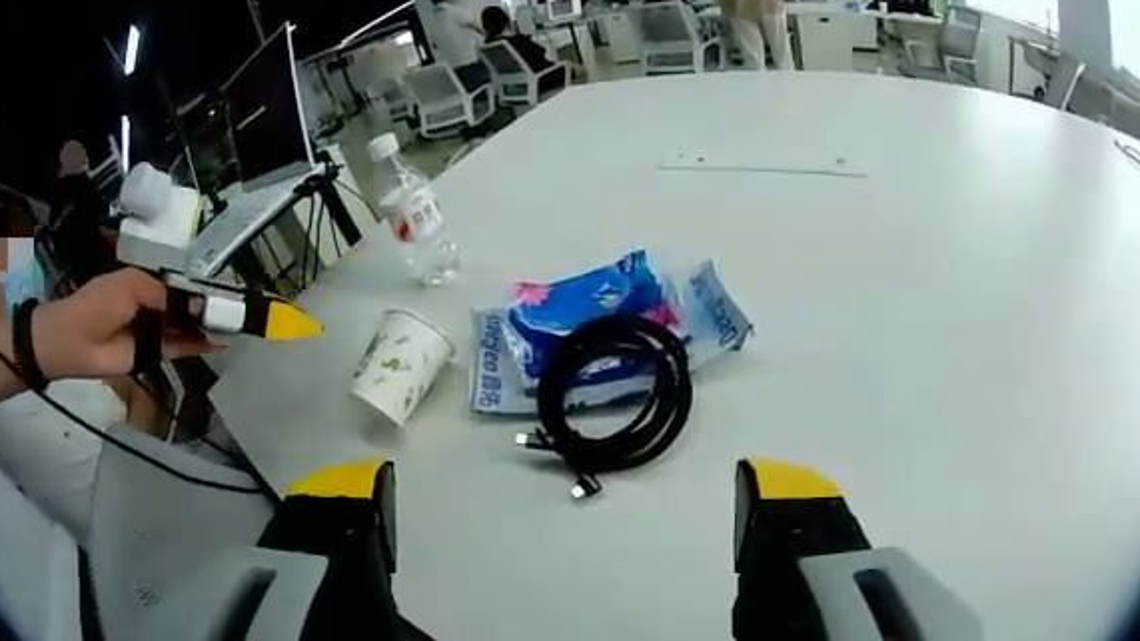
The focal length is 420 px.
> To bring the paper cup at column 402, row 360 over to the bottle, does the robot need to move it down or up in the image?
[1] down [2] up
[2] up
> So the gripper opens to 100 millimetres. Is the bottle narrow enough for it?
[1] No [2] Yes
[2] Yes
